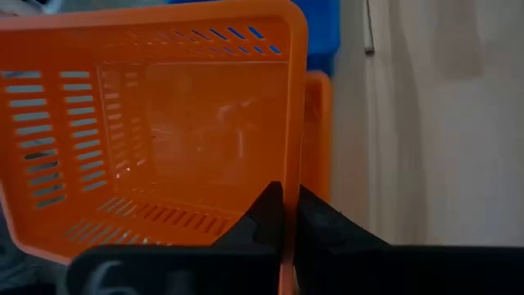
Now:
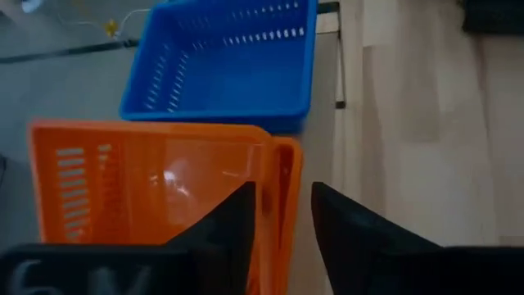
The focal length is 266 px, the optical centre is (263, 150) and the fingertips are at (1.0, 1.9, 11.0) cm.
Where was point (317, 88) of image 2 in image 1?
[344, 33]
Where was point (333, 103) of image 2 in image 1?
[363, 49]
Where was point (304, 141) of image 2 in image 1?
[335, 83]
